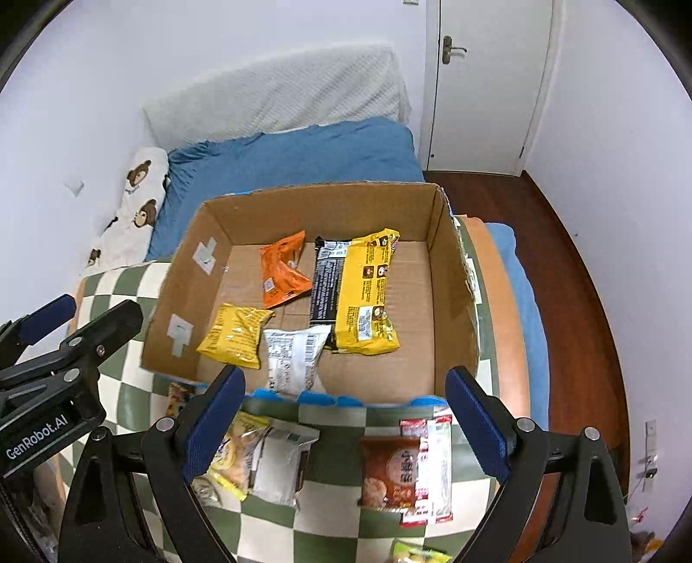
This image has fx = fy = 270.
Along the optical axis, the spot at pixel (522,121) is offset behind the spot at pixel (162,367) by 1.025 meters.
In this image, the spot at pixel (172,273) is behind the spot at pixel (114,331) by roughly 0.193 meters.
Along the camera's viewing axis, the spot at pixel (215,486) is 0.253 meters out.
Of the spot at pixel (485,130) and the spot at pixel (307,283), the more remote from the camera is the spot at pixel (485,130).
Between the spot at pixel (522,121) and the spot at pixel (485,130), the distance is 0.331 meters.
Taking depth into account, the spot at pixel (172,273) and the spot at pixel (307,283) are 0.184 meters apart.
